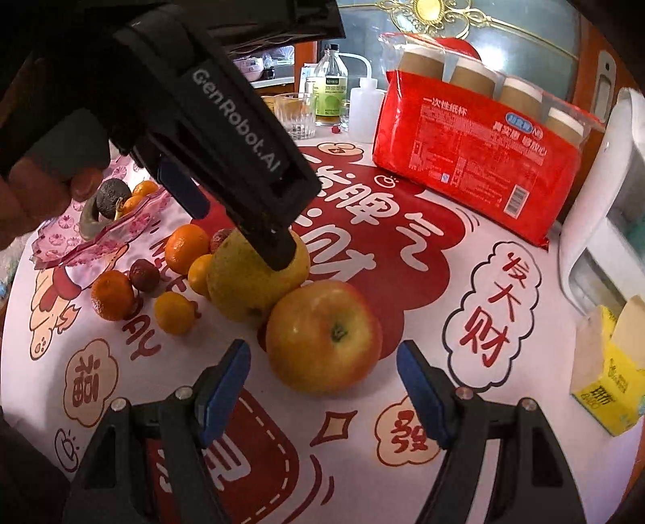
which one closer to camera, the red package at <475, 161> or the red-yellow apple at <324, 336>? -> Going with the red-yellow apple.
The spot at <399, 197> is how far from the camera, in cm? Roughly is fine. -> About 29 cm from the camera.
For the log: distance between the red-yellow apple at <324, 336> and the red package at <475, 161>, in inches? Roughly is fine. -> Roughly 11 in in a straight line.
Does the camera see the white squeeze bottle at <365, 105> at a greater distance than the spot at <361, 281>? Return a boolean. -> True
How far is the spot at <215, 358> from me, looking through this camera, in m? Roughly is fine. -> It's about 0.16 m away.
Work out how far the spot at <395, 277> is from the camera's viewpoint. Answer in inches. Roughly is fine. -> 8 in or so.
